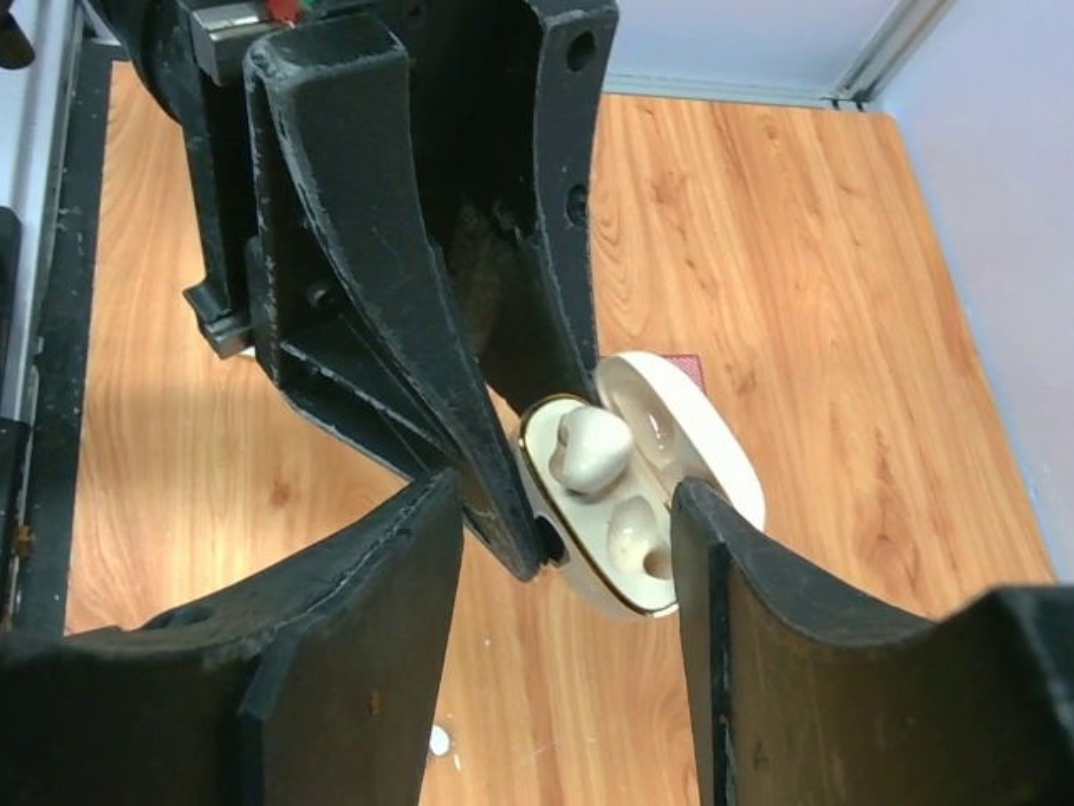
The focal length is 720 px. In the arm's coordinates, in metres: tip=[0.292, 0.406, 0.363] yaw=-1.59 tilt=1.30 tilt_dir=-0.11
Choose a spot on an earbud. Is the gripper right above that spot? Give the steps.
Earbud: pixel (588, 460)
Spot straight below the gripper: (559, 492)
Offset right in the image ≈ 0.004 m
Offset up in the image ≈ 0.005 m
Image right, in the arm's axes = (cos(yaw), sin(yaw)) = (cos(-1.59), sin(-1.59)) = (-0.019, -1.000)
Image up, in the arm's axes = (-sin(yaw), cos(yaw)) = (1.000, -0.019)
Move = offset right × image right + offset up × image up = 0.004 × (-0.019, -1.000) + 0.005 × (1.000, -0.019) = (0.005, -0.004) m
Target = tip + move = (0.292, 0.406) + (0.005, -0.004) = (0.297, 0.402) m
Length of the move = √(0.005² + (-0.004)²) = 0.006 m
Lined up (within 0.02 m)? 0.006 < 0.02, so yes
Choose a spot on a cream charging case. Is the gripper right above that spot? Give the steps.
Cream charging case: pixel (608, 521)
Spot straight below the gripper: (559, 492)
Offset right in the image ≈ 0.011 m
Offset up in the image ≈ -0.006 m
Image right, in the arm's axes = (cos(yaw), sin(yaw)) = (cos(-1.59), sin(-1.59)) = (-0.019, -1.000)
Image up, in the arm's axes = (-sin(yaw), cos(yaw)) = (1.000, -0.019)
Move = offset right × image right + offset up × image up = 0.011 × (-0.019, -1.000) + (-0.006) × (1.000, -0.019) = (-0.006, -0.011) m
Target = tip + move = (0.292, 0.406) + (-0.006, -0.011) = (0.286, 0.395) m
Length of the move = √((-0.006)² + (-0.011)²) = 0.013 m
Lined up (within 0.02 m)? 0.013 < 0.02, so yes
